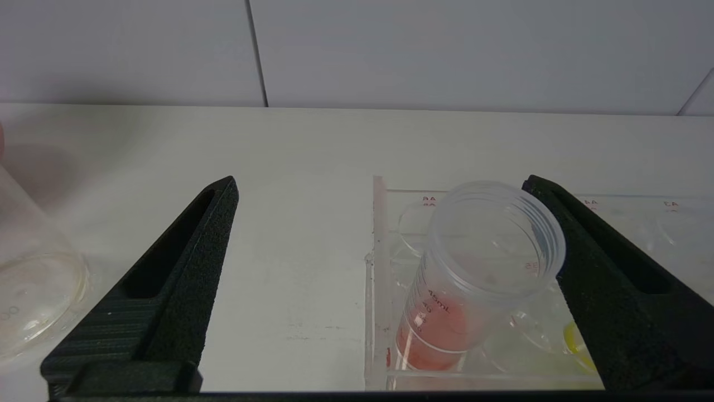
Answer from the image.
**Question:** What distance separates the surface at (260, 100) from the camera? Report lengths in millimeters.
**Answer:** 352 mm

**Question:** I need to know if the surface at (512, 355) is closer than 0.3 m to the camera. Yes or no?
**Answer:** yes

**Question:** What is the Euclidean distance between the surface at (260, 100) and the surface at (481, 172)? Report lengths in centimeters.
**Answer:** 21.8 cm

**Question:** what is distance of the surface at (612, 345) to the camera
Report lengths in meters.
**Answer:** 0.076 m

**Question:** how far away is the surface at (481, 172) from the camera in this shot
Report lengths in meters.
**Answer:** 0.289 m

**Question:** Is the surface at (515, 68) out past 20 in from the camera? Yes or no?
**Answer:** no

